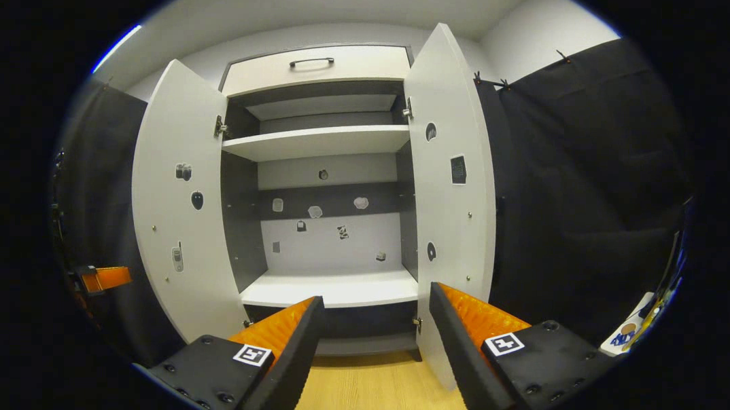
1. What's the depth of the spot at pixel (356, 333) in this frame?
536mm
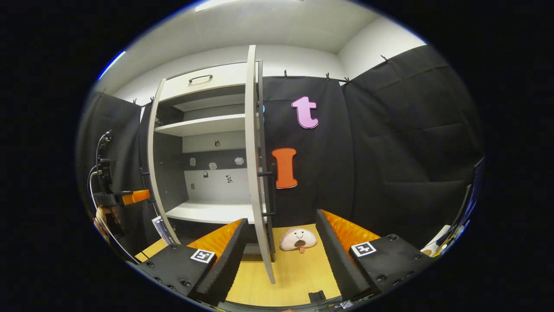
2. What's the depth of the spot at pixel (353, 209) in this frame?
825mm
